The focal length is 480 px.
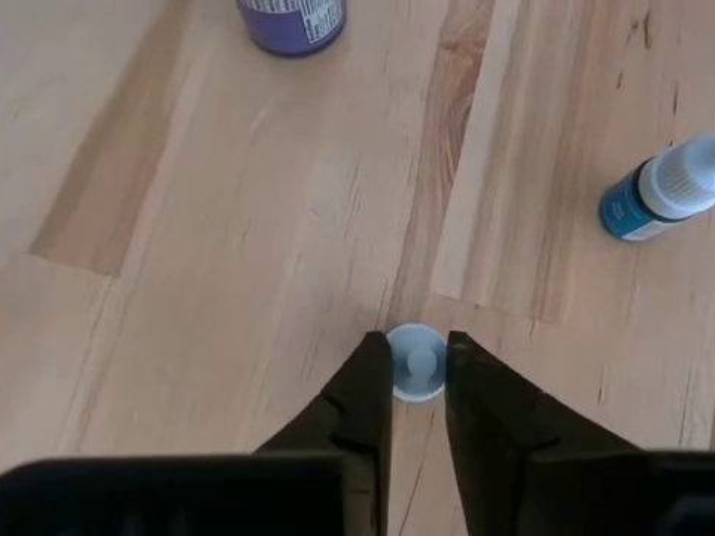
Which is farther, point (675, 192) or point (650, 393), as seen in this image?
point (650, 393)

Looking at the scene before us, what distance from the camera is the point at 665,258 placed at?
0.14 metres

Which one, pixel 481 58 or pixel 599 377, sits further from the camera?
pixel 481 58

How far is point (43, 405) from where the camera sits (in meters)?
0.14

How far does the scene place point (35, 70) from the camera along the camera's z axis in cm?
16.6

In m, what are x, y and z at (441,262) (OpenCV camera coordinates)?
(0.026, -0.002, 0.147)

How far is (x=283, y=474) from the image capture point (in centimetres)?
3.5

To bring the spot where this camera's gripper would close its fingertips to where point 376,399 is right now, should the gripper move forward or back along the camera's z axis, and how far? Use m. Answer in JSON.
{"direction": "back", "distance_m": 0.036}

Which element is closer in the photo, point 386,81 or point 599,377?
point 599,377

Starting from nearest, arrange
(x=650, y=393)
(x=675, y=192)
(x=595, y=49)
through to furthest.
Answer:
(x=675, y=192)
(x=650, y=393)
(x=595, y=49)

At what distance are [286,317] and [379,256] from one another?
1.32 inches

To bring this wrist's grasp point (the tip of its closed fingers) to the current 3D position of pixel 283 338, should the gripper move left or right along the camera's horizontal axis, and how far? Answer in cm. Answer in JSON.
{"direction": "left", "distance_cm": 3.6}

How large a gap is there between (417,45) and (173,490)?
0.16 m

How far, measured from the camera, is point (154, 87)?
16.3cm

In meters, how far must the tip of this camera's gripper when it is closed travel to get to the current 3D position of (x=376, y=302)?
0.04

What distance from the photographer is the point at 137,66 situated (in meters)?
0.16

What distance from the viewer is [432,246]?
0.15 meters

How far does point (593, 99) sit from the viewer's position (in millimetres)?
154

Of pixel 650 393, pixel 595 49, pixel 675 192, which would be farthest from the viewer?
pixel 595 49

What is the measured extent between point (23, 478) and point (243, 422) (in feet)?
0.36

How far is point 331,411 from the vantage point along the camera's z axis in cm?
6.9

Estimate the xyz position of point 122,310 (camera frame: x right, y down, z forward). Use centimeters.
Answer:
(-7.2, 1.3, 15.0)

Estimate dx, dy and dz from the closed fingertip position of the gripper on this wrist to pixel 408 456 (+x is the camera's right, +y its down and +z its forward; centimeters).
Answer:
(0.1, 3.5, 2.8)

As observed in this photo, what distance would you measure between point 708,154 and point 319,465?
115 millimetres

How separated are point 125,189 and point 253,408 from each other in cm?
8.1

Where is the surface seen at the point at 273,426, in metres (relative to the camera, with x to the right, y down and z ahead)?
(-0.024, 0.046, 0.141)

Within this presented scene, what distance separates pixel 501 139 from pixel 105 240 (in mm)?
130
